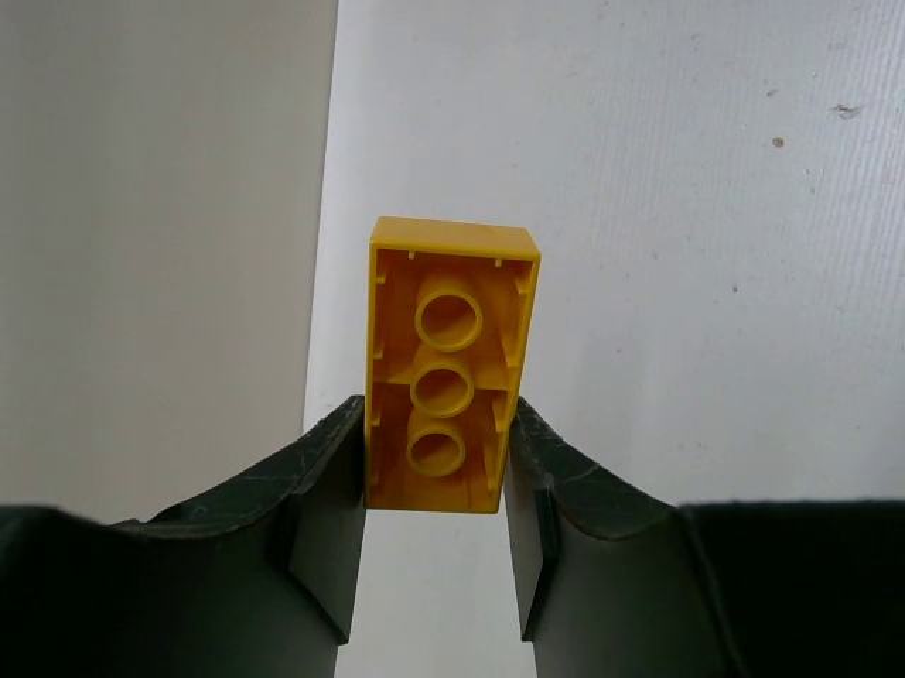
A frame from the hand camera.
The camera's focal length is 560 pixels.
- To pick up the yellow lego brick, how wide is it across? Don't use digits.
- three centimetres
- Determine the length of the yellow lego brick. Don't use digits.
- six centimetres
